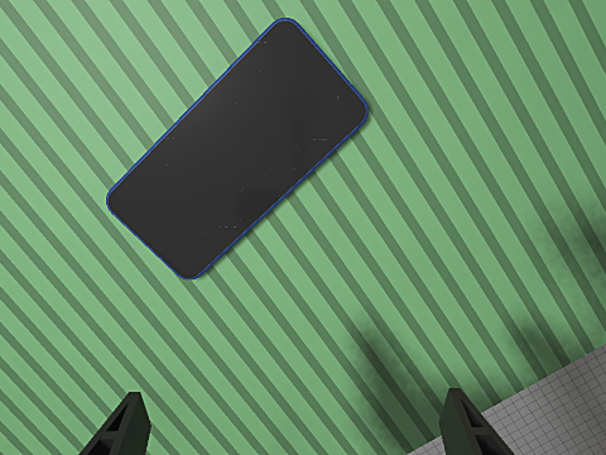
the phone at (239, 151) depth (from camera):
28.5 cm
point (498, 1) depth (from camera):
27.3 cm
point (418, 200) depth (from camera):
30.1 cm
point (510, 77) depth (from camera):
28.3 cm
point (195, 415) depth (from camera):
33.9 cm
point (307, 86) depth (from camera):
27.6 cm
